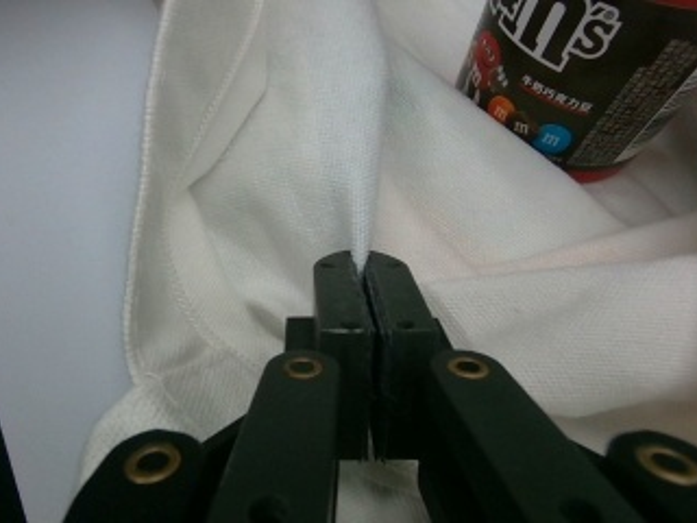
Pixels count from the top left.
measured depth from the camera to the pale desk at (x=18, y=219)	5.1 inches
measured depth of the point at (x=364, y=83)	4.5 inches
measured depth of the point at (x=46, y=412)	4.2 inches
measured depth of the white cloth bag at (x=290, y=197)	4.3 inches
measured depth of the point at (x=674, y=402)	3.7 inches
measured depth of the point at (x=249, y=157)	4.9 inches
